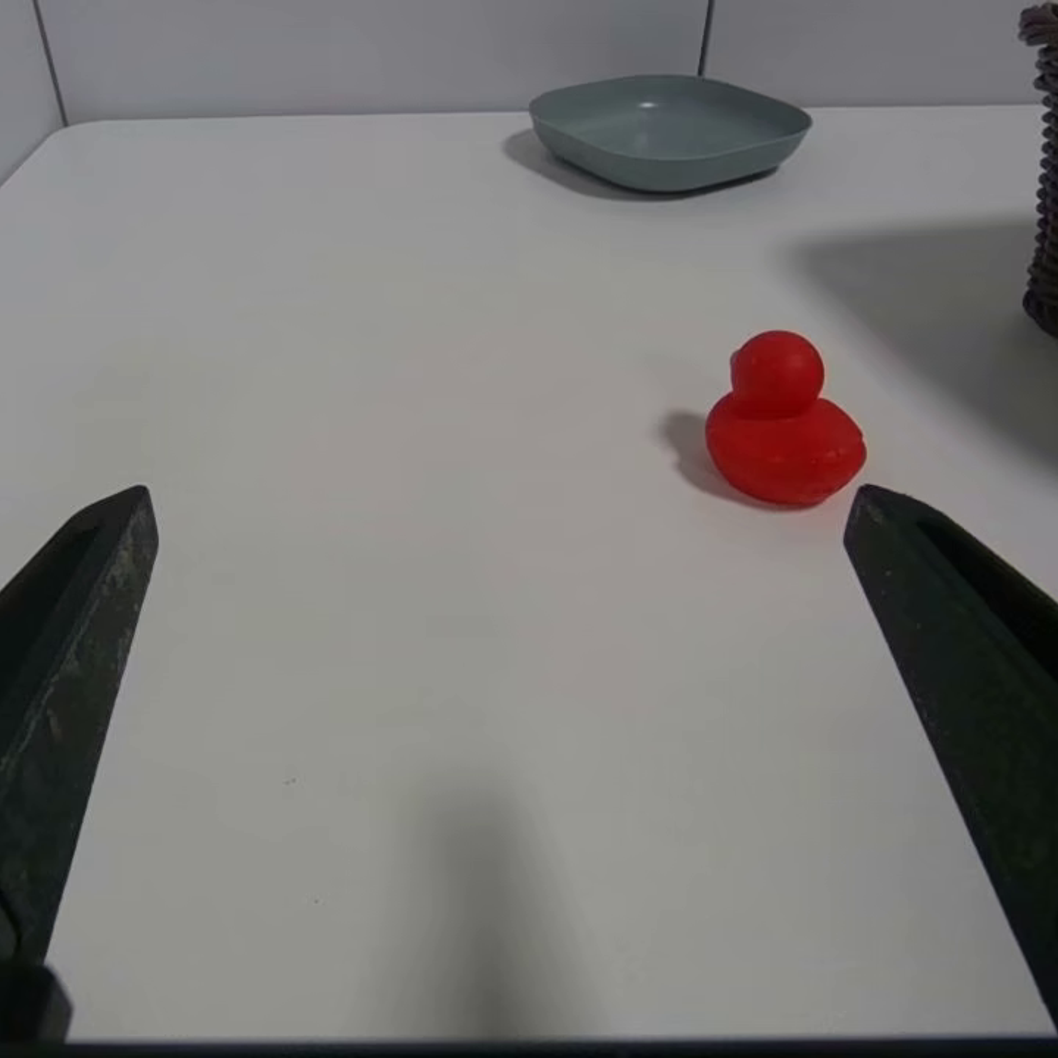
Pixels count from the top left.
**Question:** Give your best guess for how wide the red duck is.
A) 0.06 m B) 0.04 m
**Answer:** B

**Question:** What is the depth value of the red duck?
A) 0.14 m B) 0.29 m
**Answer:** B

